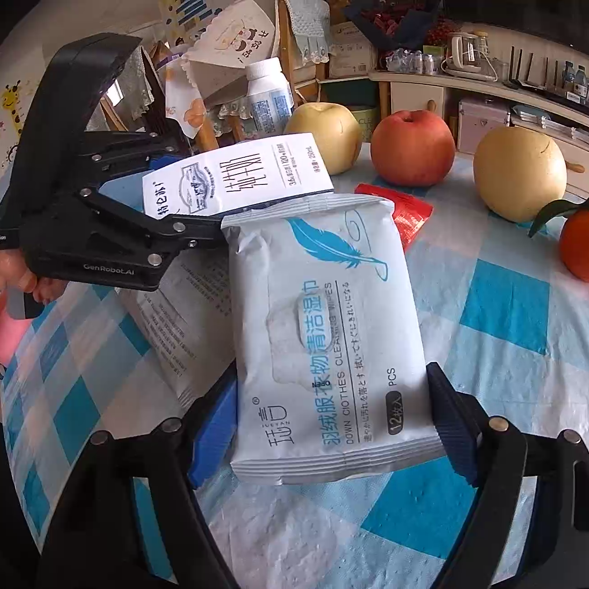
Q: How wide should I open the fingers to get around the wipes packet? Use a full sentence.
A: In reality, the wipes packet is 7.5 centimetres wide.
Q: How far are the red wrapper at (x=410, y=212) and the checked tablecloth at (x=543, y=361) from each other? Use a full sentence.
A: As the crow flies, the red wrapper to the checked tablecloth is 11.9 centimetres.
